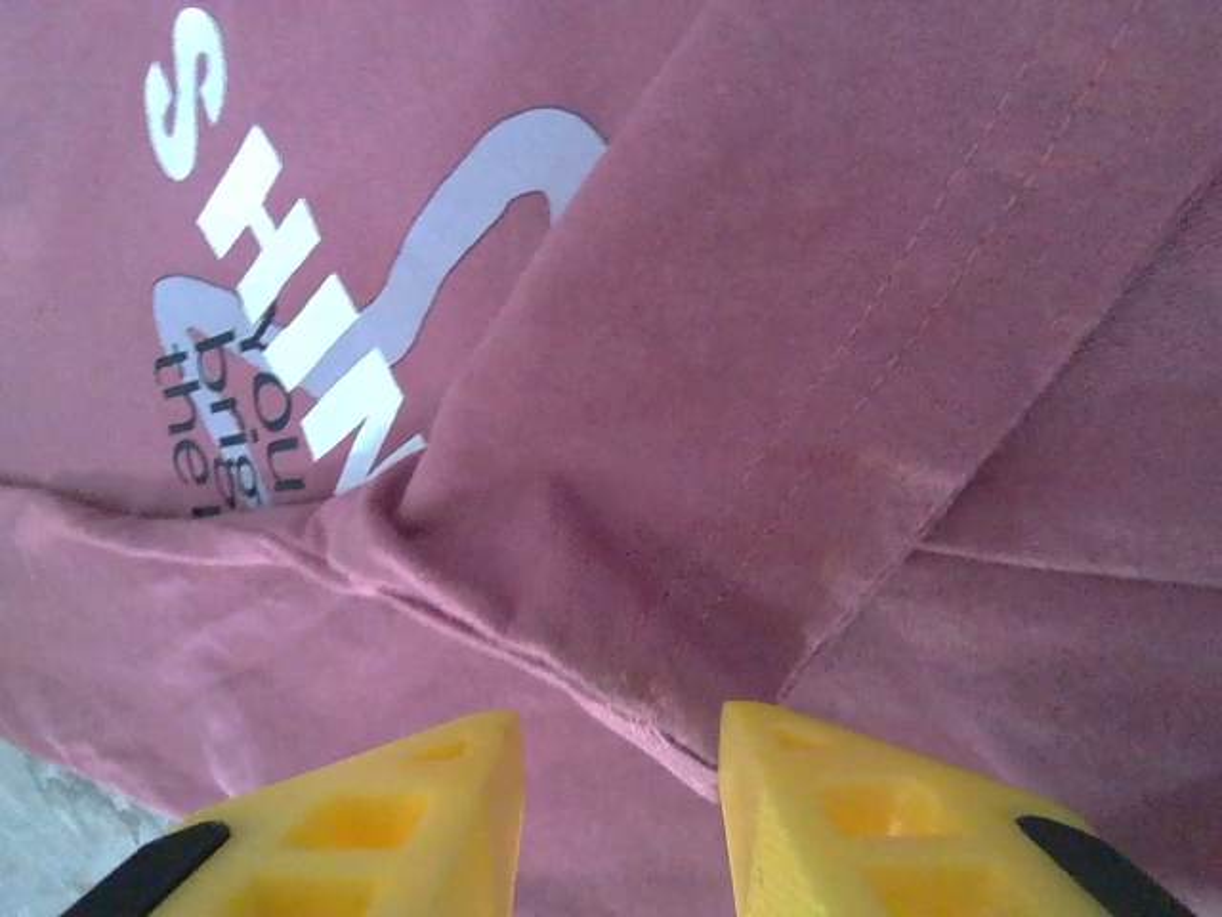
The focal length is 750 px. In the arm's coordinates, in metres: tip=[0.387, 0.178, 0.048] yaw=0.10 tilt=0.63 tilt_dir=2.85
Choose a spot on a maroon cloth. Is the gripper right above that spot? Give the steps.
Maroon cloth: at (829, 421)
Going straight down, the gripper lands at: (680, 690)
Error right in the image ≈ 0.017 m
Error up in the image ≈ 0.039 m
Image right, in the arm's axes = (cos(yaw), sin(yaw)) = (cos(0.10), sin(0.10)) = (0.995, 0.100)
Image up, in the arm's axes = (-sin(yaw), cos(yaw)) = (-0.100, 0.995)
Move = error right · image right + error up · image up = 0.017 · (0.995, 0.100) + 0.039 · (-0.100, 0.995) = (0.013, 0.041) m
New position = tip + move = (0.387, 0.178) + (0.013, 0.041) = (0.400, 0.219) m
Distance to move = √(0.013² + 0.041²) = 0.043 m
Lined up (within 0.02 m)? 0.043 ≥ 0.02, so no
